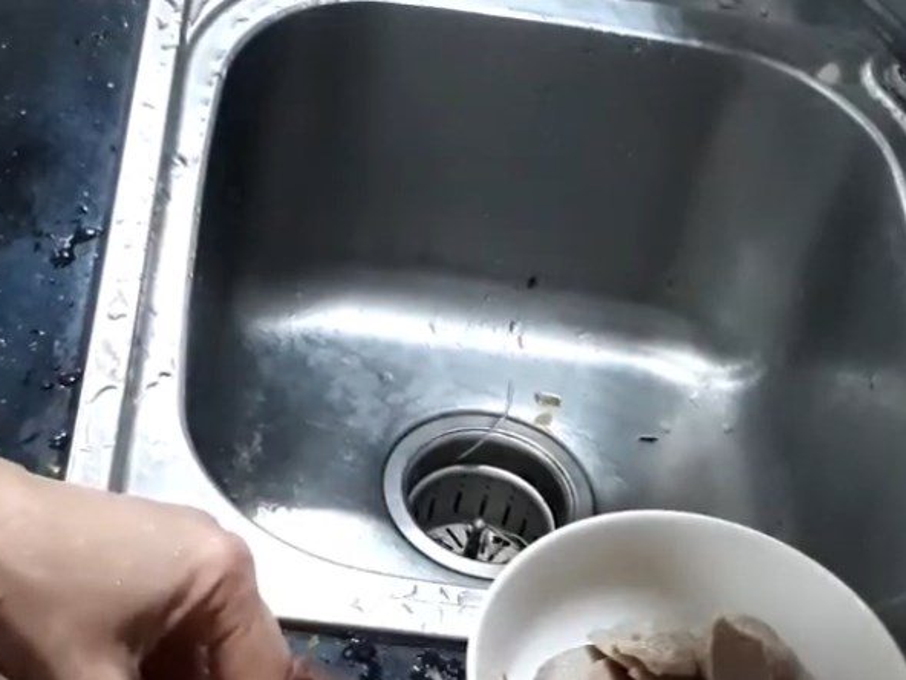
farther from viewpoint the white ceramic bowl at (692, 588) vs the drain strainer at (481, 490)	The drain strainer.
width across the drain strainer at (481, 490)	11 cm.
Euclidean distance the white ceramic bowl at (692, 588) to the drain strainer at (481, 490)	31 cm.
